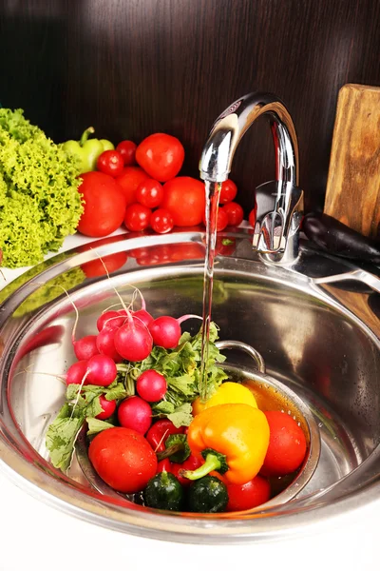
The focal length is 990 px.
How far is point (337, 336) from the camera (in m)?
1.222
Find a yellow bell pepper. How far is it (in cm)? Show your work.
Location: (229, 442)
Endpoints: (182, 470), (268, 424)
Apparent span = √((268 - 182)² + (470 - 424)²) = 98 px
True span ≈ 9.9 cm
Distance = focal length × true span / apparent span = 990 × 9.9 / 98 = 100.0 cm
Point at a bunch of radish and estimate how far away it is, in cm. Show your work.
Location: (120, 349)
Endpoints: (108, 418), (142, 296)
Apparent span = √((142 - 108)² + (418 - 296)²) = 127 px
True span ≈ 13.8 cm
Distance = focal length × true span / apparent span = 990 × 13.8 / 127 = 107.6 cm
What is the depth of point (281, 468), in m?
1.096
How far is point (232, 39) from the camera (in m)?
1.275
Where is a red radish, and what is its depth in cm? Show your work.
Location: (167, 330)
Endpoints: (153, 340), (198, 315)
Apparent span = √((198 - 153)² + (340 - 315)²) = 51 px
True span ≈ 5.8 cm
Distance = focal length × true span / apparent span = 990 × 5.8 / 51 = 112.6 cm
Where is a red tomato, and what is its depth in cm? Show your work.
Location: (123, 459)
Endpoints: (96, 435), (147, 482)
Apparent span = √((147 - 96)² + (482 - 435)²) = 69 px
True span ≈ 7.1 cm
Distance = focal length × true span / apparent span = 990 × 7.1 / 69 = 101.9 cm
